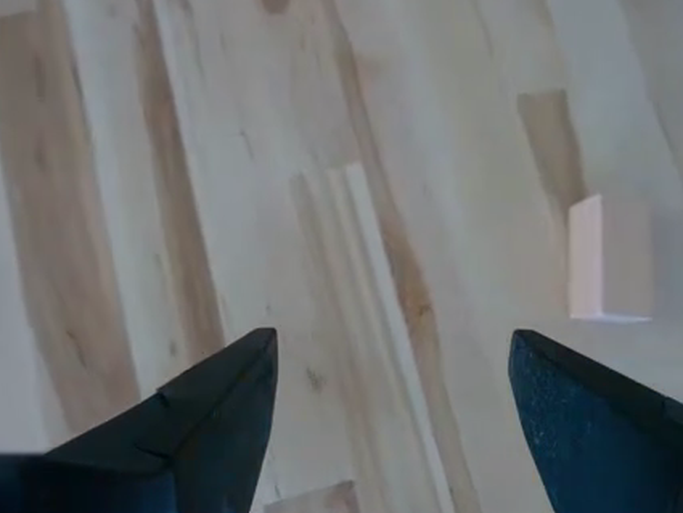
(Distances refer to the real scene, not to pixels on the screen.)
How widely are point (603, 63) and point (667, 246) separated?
0.360ft

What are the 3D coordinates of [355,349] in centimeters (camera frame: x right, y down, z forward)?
(0.7, 4.6, 25.4)

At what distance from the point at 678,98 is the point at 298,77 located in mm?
217

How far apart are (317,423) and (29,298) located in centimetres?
14.7

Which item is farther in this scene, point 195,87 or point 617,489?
point 195,87

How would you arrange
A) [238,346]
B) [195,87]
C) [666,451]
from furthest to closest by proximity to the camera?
1. [195,87]
2. [238,346]
3. [666,451]

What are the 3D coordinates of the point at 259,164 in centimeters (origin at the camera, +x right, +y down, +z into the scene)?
(-4.1, -4.6, 26.7)

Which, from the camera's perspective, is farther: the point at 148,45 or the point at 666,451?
the point at 148,45

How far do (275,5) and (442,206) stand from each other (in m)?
0.141

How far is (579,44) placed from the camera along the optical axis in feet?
0.963

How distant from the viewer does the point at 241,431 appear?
0.267 feet

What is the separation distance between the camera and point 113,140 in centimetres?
26.3

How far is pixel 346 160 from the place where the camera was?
271mm

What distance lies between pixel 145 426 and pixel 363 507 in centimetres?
20.3

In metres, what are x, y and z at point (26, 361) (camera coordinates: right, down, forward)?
(-0.145, 0.048, 0.241)

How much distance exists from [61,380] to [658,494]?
24.7cm

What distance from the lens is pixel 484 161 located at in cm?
27.6

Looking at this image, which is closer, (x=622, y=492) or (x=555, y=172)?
(x=622, y=492)

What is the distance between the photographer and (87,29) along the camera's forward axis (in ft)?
0.895

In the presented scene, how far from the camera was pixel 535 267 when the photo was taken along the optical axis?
268 millimetres

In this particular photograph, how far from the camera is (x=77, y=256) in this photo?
0.252 metres

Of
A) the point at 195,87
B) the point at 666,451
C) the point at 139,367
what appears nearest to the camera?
the point at 666,451

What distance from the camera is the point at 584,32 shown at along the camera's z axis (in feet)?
0.968
